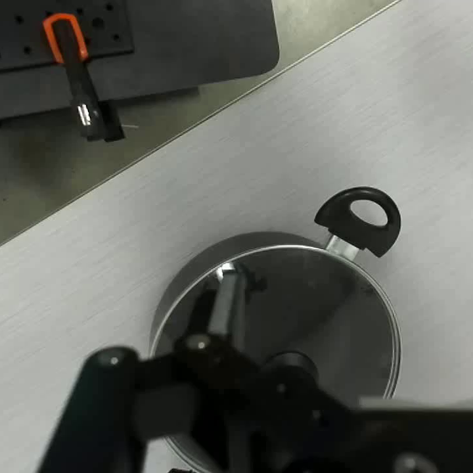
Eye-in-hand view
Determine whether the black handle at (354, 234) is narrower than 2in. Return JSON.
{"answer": false}
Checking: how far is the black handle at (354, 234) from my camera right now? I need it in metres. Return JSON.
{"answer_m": 0.444}
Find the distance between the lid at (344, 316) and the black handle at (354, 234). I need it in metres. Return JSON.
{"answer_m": 0.081}
